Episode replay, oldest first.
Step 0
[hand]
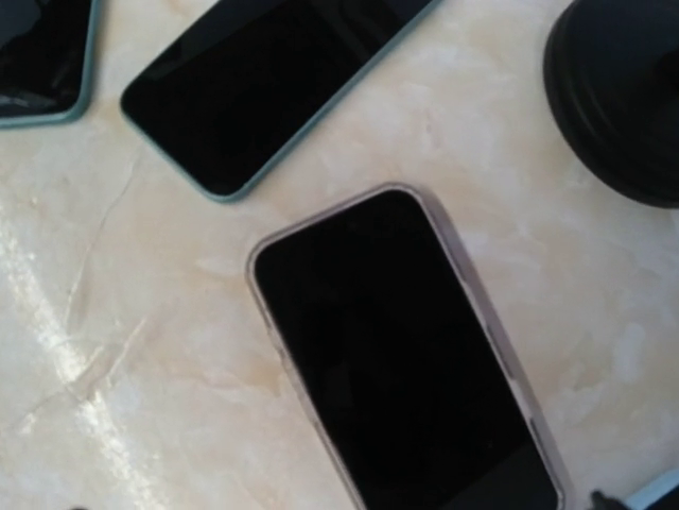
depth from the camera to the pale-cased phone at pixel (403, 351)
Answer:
198 millimetres
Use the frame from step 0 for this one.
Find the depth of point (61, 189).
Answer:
214 millimetres
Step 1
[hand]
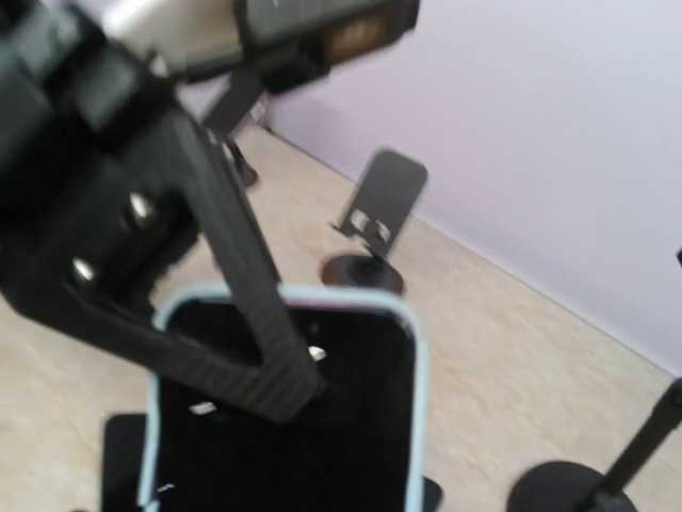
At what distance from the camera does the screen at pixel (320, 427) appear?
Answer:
142 millimetres
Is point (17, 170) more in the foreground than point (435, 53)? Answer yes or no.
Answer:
yes
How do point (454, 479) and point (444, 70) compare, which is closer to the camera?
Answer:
point (454, 479)
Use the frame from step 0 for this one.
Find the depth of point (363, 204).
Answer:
205 millimetres
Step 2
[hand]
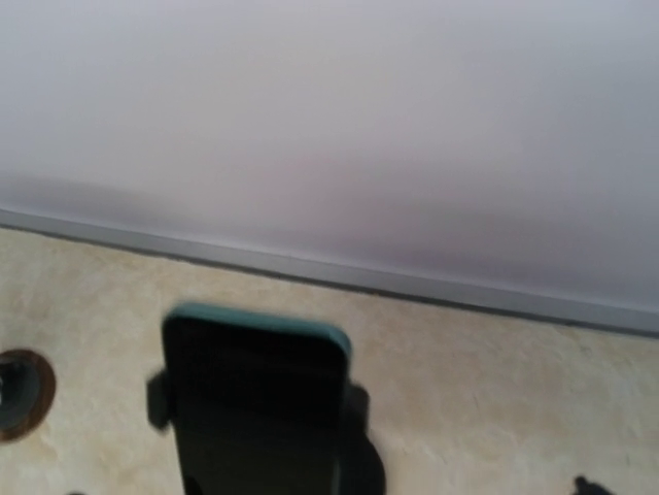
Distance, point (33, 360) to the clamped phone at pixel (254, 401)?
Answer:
362 millimetres
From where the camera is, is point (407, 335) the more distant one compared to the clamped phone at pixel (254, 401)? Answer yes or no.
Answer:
yes
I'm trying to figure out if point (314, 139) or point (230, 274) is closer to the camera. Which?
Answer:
point (314, 139)
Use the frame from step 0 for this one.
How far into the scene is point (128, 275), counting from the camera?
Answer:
209 millimetres
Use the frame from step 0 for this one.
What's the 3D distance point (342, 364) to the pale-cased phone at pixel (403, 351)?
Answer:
23 millimetres
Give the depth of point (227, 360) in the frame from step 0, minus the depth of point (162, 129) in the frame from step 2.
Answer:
-234 millimetres
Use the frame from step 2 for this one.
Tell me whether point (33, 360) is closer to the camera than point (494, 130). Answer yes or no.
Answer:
no
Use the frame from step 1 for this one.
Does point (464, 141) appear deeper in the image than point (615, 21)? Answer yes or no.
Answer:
yes
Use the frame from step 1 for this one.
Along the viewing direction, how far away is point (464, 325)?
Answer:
555 millimetres
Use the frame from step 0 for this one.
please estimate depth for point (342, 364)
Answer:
197 millimetres
